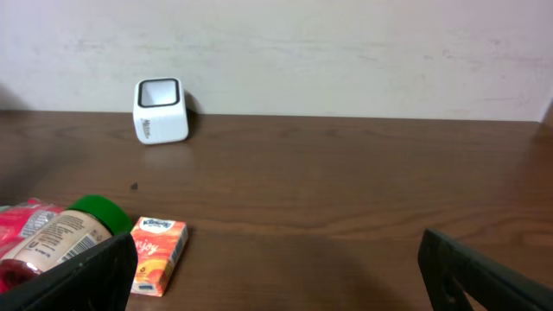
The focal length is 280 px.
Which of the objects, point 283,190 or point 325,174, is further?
point 325,174

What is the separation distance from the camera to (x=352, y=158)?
0.456 metres

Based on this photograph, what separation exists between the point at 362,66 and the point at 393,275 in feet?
1.314

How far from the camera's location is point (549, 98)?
1.821ft

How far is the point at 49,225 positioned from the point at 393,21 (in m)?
0.570

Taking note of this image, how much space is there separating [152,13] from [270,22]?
22.0 centimetres

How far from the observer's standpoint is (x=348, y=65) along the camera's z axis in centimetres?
54.4

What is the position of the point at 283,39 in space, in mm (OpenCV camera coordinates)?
(19, -217, 527)

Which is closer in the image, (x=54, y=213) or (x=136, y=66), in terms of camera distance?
(x=54, y=213)

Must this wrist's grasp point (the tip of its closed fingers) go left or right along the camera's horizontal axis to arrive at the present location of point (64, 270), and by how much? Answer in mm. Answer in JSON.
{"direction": "left", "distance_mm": 52}

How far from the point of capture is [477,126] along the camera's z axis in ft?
1.845

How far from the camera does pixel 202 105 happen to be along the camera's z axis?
0.608 metres

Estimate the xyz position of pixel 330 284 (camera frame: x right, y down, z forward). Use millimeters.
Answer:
(53, 123, 264)

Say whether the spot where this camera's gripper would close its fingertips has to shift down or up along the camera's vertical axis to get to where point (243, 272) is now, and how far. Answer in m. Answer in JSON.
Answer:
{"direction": "down", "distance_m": 0.082}

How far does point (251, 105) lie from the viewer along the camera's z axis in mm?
601

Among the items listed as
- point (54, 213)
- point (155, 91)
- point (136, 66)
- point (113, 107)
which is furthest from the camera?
point (113, 107)

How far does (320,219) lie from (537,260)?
0.223 m

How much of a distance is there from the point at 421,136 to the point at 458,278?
503 millimetres

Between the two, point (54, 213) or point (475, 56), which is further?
point (475, 56)

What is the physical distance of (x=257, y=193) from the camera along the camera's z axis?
1.251 feet

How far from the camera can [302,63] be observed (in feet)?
1.799

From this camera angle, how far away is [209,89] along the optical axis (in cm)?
58.8

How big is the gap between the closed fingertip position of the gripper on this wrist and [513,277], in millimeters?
63

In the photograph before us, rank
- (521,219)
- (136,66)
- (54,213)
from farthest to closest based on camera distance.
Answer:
(136,66) > (521,219) > (54,213)

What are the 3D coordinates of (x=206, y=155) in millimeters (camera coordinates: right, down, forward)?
(-112, 3, 464)

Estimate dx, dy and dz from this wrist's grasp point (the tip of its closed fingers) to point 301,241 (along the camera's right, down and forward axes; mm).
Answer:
(30, 61, 215)

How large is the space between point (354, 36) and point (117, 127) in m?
0.494
